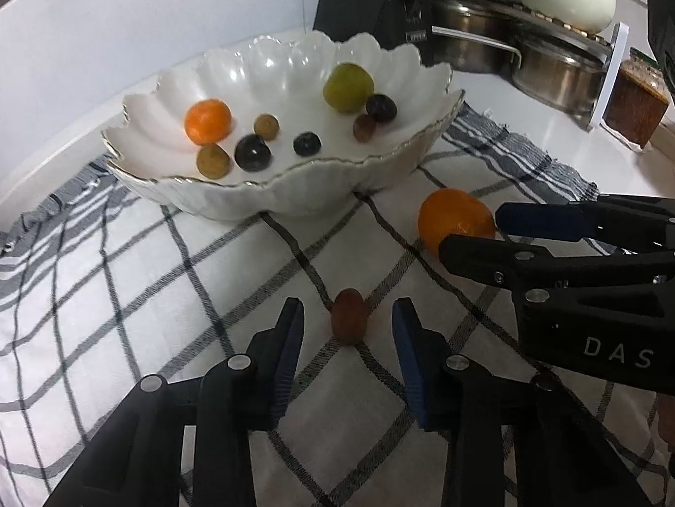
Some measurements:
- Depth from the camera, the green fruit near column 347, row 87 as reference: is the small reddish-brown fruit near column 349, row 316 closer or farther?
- closer
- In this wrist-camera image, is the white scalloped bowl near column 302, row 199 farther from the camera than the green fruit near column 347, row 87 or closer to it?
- closer
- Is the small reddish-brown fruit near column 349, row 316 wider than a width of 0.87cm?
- yes
